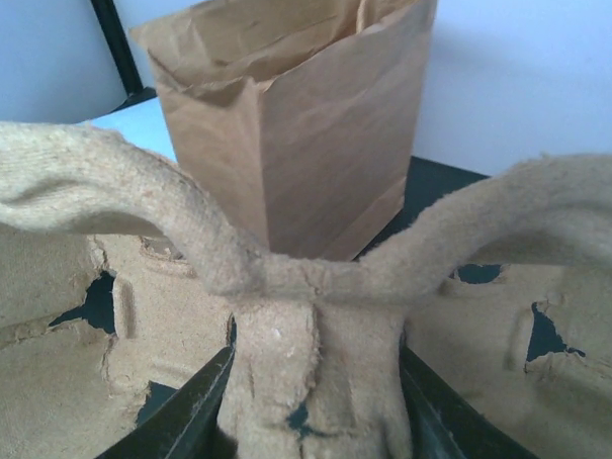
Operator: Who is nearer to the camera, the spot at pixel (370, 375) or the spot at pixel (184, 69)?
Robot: The spot at pixel (370, 375), I think.
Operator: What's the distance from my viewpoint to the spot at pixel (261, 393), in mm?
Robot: 68 mm from the camera.
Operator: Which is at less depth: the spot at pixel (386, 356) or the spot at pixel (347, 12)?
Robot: The spot at pixel (386, 356).
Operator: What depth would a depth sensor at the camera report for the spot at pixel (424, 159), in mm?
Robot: The depth is 651 mm.
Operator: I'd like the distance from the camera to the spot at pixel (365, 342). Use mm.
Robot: About 70 mm from the camera.
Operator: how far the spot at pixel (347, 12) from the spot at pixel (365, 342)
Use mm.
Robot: It's about 406 mm.
